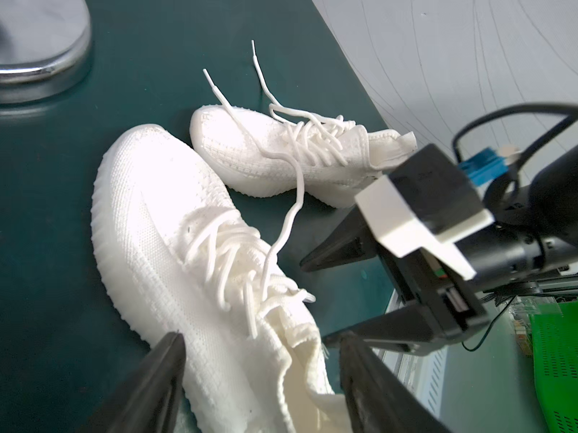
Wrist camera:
TCP line-up move for the chrome stand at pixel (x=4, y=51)	Left 150 millimeters, up 102 millimeters.
the shoe at pixel (x=187, y=266) left or right of hand	Left.
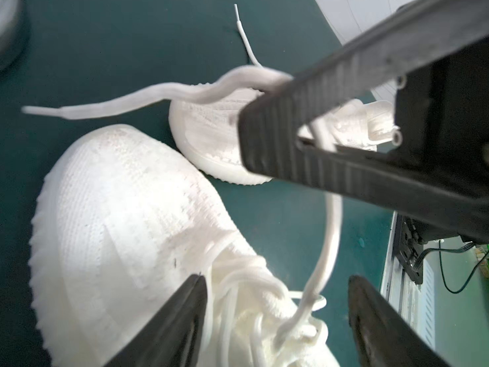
TCP line-up move for the shoe at pixel (x=133, y=225)	Left 67 millimeters, up 16 millimeters.
